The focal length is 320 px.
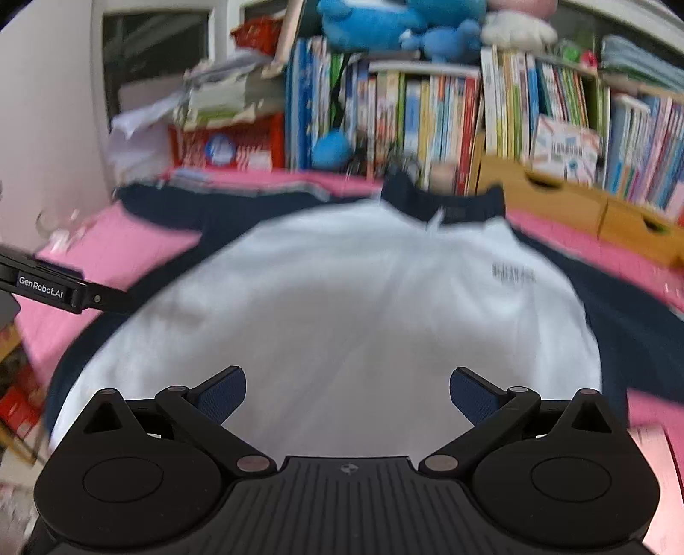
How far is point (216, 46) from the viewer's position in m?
0.65

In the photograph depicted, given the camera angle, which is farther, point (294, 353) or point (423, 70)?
point (423, 70)

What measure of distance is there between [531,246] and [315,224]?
0.27 meters

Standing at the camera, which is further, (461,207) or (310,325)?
(461,207)

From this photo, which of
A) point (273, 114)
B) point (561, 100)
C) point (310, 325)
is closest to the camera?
point (310, 325)

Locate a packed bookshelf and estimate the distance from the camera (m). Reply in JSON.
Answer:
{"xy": [470, 120], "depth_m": 0.430}

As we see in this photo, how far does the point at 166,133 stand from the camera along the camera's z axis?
0.64 m

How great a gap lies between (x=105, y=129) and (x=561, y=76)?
2.982 feet

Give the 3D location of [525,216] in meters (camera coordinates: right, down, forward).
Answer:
(0.279, -0.123, 0.447)

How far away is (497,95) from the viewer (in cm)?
43.3

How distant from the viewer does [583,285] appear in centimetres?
28.7

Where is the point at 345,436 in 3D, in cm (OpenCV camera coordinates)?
(-0.3, 8.1, 17.0)

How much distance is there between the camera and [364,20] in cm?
39.9

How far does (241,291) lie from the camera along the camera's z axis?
0.28 meters

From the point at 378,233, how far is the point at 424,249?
0.06 meters

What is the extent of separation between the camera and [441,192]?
48.0 centimetres

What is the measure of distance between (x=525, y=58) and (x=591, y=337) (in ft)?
1.58

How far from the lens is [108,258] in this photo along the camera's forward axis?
34.9 cm
